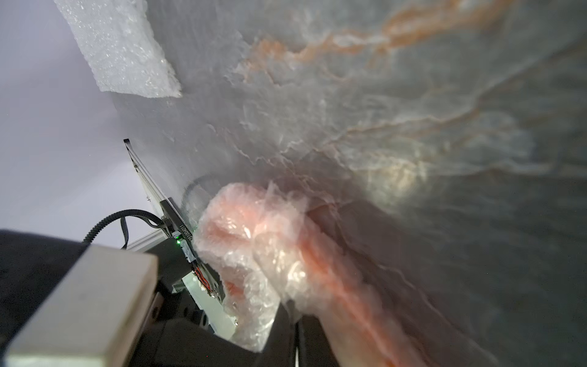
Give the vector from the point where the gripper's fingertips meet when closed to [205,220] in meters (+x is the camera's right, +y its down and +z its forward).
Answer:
(-0.049, -0.030, 0.019)

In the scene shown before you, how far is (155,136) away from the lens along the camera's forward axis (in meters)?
0.22

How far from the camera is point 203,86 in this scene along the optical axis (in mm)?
103

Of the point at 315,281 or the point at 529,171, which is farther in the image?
the point at 315,281

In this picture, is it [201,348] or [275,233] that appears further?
[201,348]

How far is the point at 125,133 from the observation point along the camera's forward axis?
42.9 centimetres

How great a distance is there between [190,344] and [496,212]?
5.43 inches

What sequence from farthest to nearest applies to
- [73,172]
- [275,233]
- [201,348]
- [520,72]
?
[73,172] → [201,348] → [275,233] → [520,72]

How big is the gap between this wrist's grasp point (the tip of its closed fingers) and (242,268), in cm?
2.9

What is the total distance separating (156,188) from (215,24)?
1.245 ft

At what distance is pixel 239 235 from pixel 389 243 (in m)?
0.07

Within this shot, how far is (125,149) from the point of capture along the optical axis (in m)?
0.46

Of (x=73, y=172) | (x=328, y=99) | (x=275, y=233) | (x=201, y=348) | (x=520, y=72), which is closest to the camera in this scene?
(x=520, y=72)

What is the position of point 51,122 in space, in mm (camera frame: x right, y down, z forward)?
(-412, -93, 351)

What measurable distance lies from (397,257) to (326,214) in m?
0.03

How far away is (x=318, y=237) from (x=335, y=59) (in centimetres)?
5.8

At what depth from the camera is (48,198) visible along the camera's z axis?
405 millimetres

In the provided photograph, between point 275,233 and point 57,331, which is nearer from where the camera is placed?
point 57,331

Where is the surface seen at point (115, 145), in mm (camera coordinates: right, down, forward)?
(-379, -71, 439)

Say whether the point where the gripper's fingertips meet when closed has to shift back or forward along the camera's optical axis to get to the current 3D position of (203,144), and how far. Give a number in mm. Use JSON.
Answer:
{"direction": "forward", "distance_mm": 35}

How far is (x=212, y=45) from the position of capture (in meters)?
0.09

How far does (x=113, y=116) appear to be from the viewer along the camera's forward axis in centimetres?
40.9

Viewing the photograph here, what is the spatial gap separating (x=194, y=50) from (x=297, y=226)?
90mm

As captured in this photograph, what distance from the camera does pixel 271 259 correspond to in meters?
0.09

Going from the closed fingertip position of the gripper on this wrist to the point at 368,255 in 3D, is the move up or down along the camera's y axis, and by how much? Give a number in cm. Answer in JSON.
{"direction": "up", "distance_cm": 2.7}

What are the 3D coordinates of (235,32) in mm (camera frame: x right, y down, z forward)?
(-20, -50, 74)

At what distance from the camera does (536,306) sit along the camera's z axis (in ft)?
0.14
